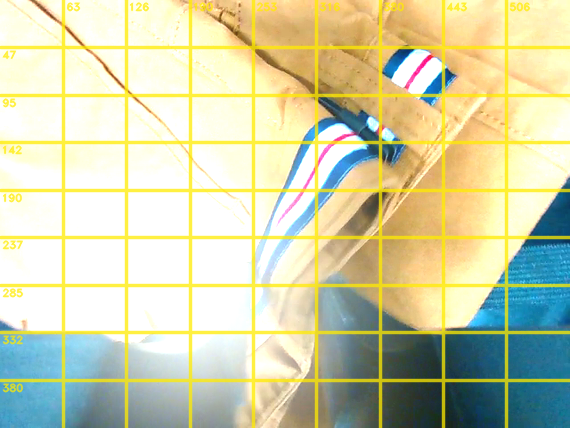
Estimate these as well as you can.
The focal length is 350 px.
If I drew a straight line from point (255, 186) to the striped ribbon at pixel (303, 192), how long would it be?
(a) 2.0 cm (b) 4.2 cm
b
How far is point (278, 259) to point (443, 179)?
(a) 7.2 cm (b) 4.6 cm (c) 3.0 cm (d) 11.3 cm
a
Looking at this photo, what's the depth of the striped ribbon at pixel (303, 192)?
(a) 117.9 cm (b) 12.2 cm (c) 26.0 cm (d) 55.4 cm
b
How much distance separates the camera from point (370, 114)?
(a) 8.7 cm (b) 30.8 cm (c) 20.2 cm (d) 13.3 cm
d
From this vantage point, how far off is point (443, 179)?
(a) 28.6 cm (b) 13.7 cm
b
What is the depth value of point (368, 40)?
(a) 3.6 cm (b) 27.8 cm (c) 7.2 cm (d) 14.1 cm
d
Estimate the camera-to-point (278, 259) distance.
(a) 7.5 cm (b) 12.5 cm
b
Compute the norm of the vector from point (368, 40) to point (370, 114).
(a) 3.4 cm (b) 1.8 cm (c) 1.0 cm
a
